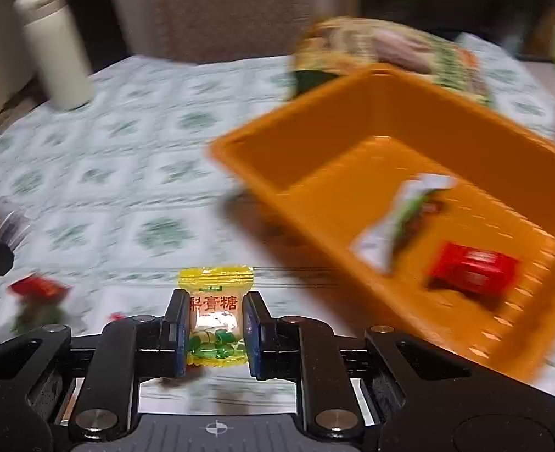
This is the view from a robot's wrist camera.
[INFO] viewer distance to the small yellow candy packet at (216, 307): 13.3 cm
[INFO] depth difference (the point at (420, 6) farther than the point at (272, 166)): 81.8 cm
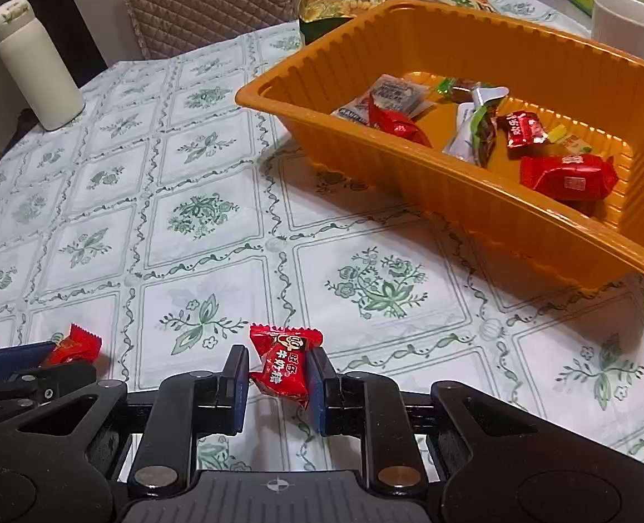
[INFO] viewer distance to the point at (242, 161): 31.0 cm
[INFO] depth difference (the point at (5, 139) farther than the point at (114, 81)): 150.1 cm
